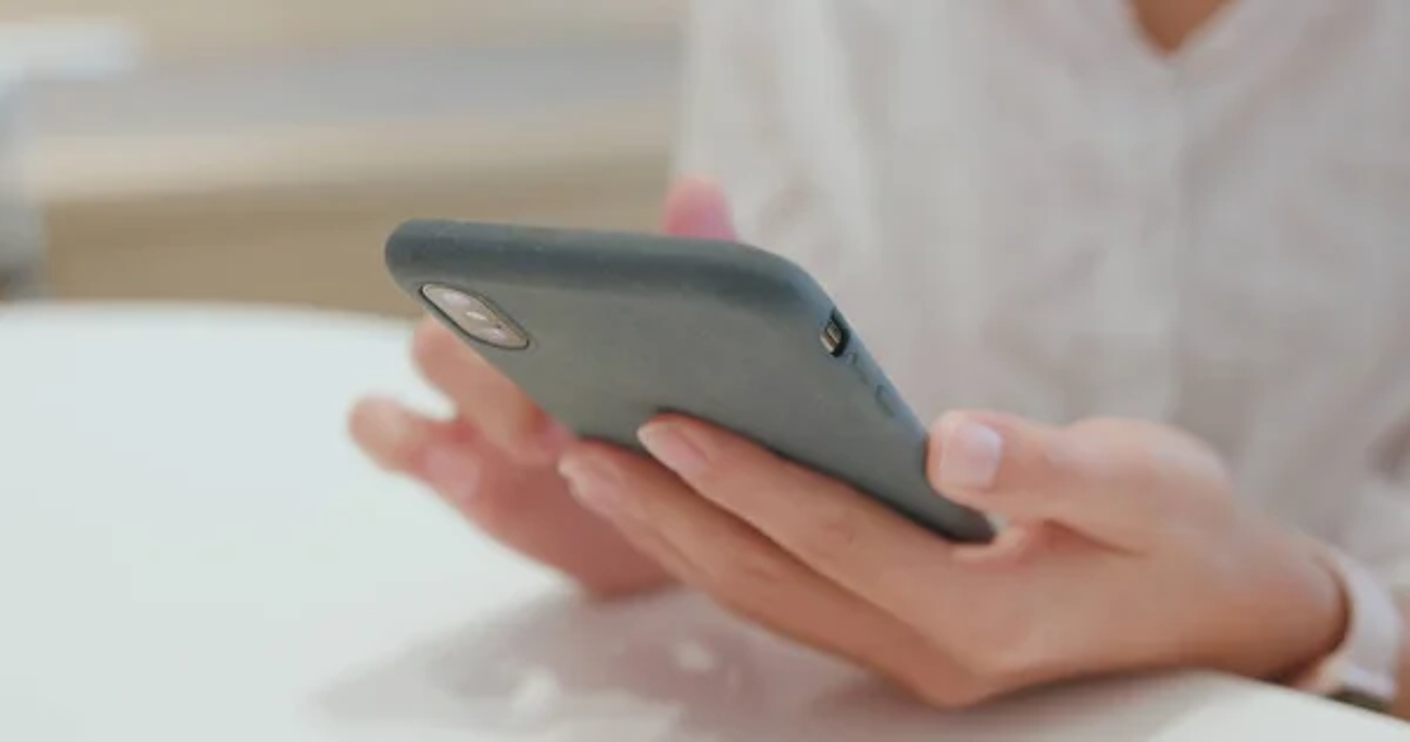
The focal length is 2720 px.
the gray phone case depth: 511 mm
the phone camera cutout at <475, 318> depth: 529 mm
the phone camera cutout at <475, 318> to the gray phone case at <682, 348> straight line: 45 mm
